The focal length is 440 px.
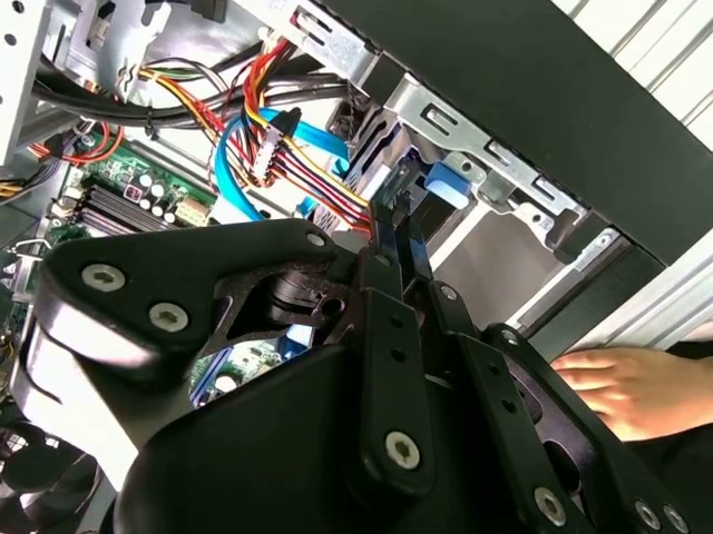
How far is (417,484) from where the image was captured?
61 millimetres

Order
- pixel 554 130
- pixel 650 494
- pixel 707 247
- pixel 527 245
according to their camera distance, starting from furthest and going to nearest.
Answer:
pixel 707 247 > pixel 527 245 > pixel 554 130 > pixel 650 494

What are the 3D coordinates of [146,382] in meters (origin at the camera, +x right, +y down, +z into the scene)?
(-0.033, 0.018, 0.069)

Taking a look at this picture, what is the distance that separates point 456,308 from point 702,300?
15.43 inches

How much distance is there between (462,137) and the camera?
14.4cm

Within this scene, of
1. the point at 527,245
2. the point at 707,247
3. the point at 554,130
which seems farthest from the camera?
the point at 707,247

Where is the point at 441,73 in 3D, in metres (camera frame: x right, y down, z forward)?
(0.026, -0.057, 0.130)

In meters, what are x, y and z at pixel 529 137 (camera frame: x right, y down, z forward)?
(0.056, -0.041, 0.140)

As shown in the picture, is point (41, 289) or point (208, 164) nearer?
point (41, 289)

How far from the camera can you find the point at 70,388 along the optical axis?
70mm

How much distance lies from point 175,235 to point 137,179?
0.255m

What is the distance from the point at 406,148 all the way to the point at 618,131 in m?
0.072

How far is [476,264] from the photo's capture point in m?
0.274

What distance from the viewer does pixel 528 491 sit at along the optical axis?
0.221ft

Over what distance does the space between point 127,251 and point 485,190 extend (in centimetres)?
13.2

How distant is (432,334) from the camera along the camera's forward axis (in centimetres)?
11.3

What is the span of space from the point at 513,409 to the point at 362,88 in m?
0.102

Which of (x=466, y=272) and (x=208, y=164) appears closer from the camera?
(x=466, y=272)

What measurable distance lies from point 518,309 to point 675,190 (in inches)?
2.88

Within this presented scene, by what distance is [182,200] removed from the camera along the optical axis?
31.6 cm

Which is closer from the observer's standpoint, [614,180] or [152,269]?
[152,269]

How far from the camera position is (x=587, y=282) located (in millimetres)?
171

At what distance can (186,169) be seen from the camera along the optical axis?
0.314m
